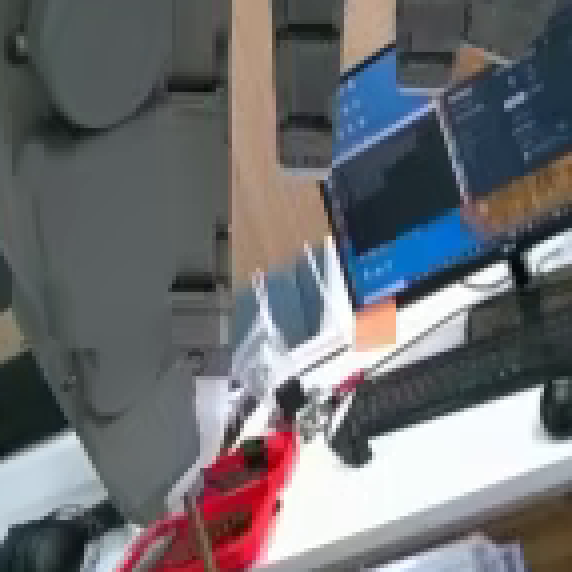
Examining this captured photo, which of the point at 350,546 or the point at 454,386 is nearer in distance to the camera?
the point at 350,546

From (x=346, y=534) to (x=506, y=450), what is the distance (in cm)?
17.8

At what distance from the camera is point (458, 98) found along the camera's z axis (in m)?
0.879

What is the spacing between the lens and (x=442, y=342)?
37.20 inches

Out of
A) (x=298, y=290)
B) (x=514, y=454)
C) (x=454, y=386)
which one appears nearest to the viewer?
(x=514, y=454)

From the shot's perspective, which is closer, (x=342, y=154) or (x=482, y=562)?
(x=482, y=562)

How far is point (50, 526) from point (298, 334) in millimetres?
1665

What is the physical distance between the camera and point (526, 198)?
846 mm

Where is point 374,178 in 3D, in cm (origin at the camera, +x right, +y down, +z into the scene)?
(15.2, -14.2, 94.7)

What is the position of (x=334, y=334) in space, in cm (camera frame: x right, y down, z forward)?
(11.2, 8.3, 130.1)

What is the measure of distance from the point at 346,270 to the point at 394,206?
0.121m

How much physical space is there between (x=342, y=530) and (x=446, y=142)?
0.516 metres

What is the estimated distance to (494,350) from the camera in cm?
76.6

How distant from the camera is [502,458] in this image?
0.570 meters

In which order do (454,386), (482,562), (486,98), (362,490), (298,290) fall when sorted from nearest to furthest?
(482,562) < (362,490) < (454,386) < (486,98) < (298,290)

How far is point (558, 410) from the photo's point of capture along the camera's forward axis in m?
0.546

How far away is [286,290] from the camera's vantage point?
2.406m

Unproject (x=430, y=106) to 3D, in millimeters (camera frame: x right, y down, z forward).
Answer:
(238, -225, 900)

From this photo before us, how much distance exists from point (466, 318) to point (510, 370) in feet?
0.863

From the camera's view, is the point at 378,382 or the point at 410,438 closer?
the point at 410,438

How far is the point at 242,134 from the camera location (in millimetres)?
2764

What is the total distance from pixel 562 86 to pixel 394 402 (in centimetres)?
43.7

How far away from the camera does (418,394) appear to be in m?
0.775
